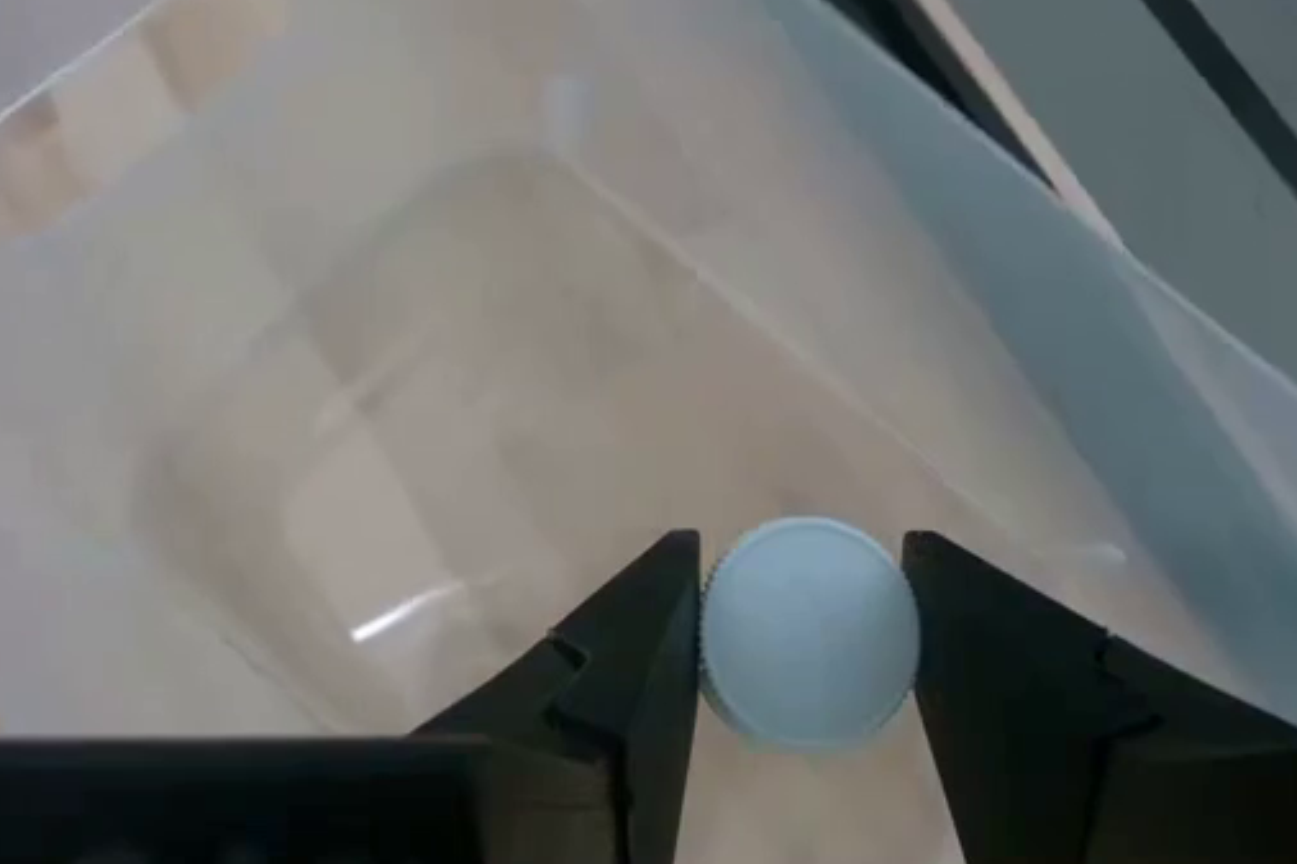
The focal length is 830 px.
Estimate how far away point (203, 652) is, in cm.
16.1
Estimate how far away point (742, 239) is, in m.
0.194
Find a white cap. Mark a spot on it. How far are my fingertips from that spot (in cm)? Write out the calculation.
Where the fingertips would meet: at (814, 564), depth ≈ 10.9 cm
White cap: at (808, 631), depth ≈ 9.1 cm
Forward = object depth - fingertip depth = 9.1 - 10.9 = -1.8 cm
Right of the fingertips ≈ -0.2 cm
Down from the fingertips ≈ 0.4 cm
Distance = √(forward² + right² + down²) = √((-1.8)² + (-0.2)² + 0.4²) = 1.9 cm
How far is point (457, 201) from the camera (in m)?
0.188
